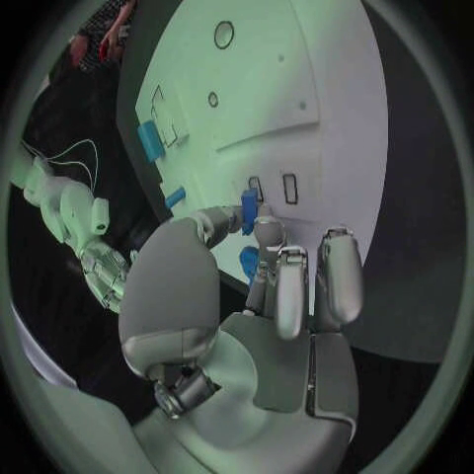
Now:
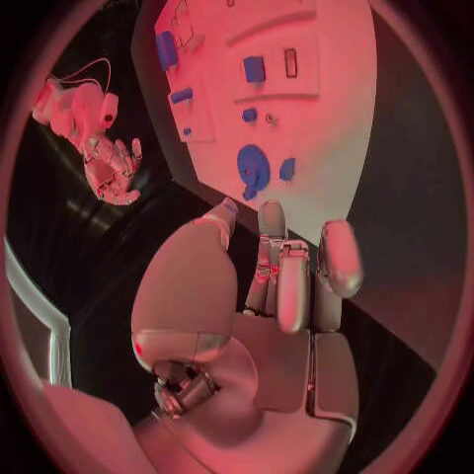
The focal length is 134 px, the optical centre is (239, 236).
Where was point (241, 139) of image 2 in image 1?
[241, 242]
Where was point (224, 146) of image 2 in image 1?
[224, 243]
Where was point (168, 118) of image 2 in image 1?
[162, 201]
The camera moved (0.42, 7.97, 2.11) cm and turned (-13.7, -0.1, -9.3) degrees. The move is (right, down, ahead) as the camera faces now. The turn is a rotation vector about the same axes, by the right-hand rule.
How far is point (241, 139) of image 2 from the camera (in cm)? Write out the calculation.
In image 1: (241, 242)
Lens distortion: too large to triangulate
Depth by eye ≈ 19.3 cm
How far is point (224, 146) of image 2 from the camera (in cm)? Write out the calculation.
In image 1: (224, 243)
Lens distortion: too large to triangulate
Depth by eye ≈ 22.9 cm
